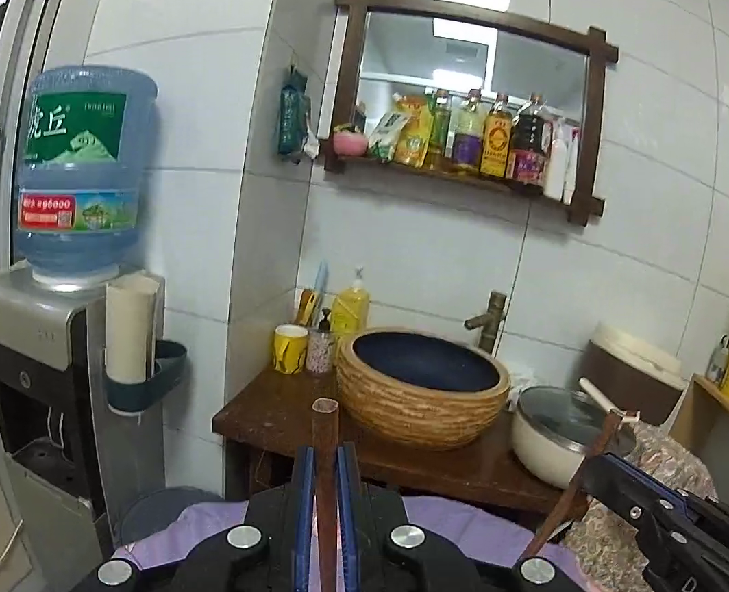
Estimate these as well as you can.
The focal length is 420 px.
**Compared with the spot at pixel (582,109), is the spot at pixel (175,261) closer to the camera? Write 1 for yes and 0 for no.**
1

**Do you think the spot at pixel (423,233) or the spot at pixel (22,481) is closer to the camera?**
the spot at pixel (22,481)

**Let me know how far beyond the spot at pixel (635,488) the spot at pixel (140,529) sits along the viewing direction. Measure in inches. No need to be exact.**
about 23 in

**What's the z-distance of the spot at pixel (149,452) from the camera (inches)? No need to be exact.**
about 33 in

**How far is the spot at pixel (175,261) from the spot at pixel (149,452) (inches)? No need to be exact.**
about 18 in

